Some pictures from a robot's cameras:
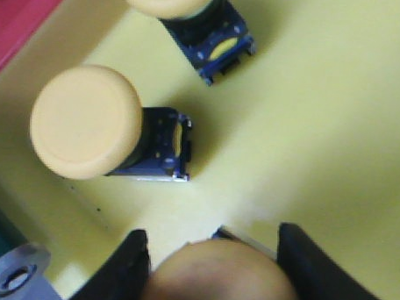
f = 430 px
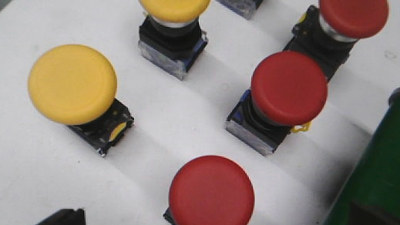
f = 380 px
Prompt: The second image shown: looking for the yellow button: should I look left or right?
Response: Left.

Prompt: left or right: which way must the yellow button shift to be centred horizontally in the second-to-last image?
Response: Right.

